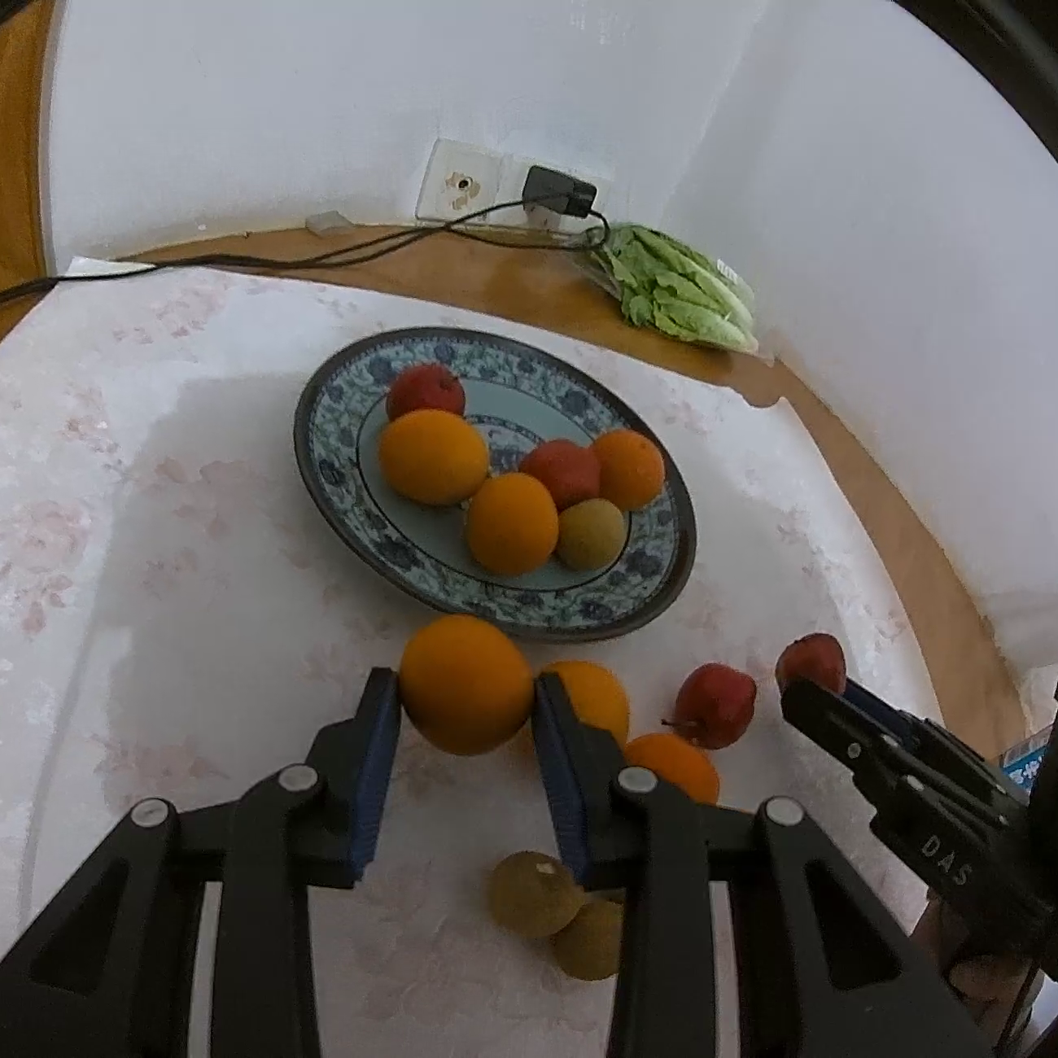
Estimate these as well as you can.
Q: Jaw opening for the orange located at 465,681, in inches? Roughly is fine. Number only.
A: 1
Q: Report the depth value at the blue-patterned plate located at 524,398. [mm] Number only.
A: 247
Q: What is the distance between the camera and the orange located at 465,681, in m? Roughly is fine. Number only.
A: 0.11
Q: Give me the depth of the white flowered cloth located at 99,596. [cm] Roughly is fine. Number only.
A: 13
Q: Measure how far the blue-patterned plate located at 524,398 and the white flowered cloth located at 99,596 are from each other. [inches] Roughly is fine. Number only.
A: 8
